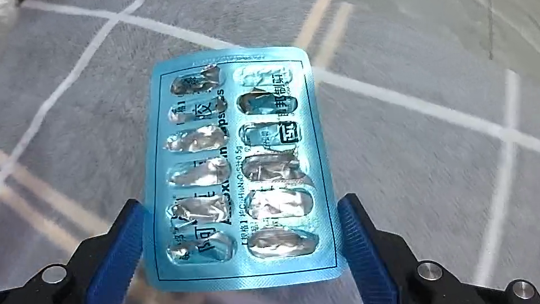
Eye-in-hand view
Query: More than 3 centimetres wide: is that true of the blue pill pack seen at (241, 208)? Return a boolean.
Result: true
